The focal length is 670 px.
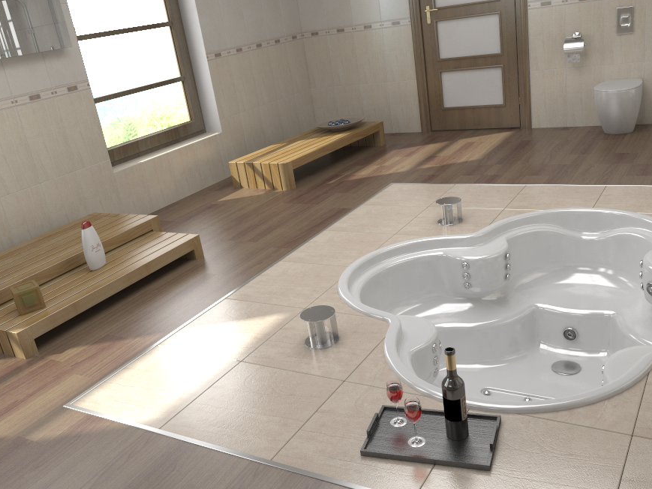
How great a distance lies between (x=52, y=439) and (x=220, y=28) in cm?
425

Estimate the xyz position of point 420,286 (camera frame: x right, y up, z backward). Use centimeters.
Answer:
(53, -24, -375)

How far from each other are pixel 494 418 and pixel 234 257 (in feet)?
7.20

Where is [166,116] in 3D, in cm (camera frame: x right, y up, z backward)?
(-133, 106, -557)

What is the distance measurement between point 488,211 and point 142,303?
2.10 metres

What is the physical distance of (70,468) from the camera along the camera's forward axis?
7.36 feet

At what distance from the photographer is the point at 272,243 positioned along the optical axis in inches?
162

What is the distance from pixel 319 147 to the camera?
5536 millimetres

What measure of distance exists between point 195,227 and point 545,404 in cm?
308

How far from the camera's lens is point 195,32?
5633 millimetres

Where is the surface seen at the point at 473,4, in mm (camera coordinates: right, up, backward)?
(1295, 2099, -5883)

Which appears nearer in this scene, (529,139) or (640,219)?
(640,219)

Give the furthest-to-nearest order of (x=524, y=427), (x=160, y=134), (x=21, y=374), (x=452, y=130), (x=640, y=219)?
(x=452, y=130), (x=160, y=134), (x=640, y=219), (x=21, y=374), (x=524, y=427)

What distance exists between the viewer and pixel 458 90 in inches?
246

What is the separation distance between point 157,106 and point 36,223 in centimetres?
157

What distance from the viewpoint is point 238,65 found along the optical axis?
6.02 metres

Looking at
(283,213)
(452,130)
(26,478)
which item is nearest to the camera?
(26,478)

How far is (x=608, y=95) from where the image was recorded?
510 centimetres

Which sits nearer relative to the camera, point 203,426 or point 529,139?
point 203,426

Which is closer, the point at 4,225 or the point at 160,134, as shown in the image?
the point at 4,225

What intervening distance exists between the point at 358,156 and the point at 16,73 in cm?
287

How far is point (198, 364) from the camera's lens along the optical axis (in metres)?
2.80

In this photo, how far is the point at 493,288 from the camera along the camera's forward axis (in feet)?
11.9
